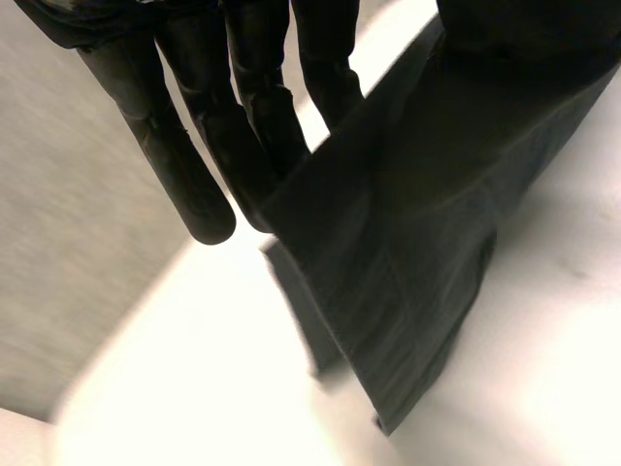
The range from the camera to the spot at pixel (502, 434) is 25 cm.
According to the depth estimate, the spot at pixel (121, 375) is 63 cm from the camera.
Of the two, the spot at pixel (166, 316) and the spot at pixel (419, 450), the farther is the spot at pixel (166, 316).
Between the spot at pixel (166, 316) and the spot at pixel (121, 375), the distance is 12 cm.
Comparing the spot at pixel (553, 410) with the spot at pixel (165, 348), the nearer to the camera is the spot at pixel (553, 410).
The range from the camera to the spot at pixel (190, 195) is 13 cm.
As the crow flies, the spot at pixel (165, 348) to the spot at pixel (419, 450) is 45 cm.
